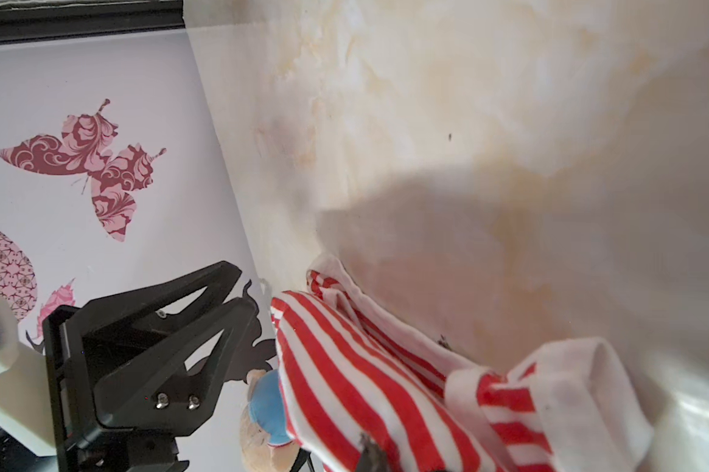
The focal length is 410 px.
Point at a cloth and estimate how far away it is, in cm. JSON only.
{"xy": [539, 435], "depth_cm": 9.6}
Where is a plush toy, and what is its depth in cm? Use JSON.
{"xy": [267, 446], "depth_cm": 52.1}
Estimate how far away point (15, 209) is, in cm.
56.0
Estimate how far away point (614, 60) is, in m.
0.074
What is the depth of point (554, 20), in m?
0.082
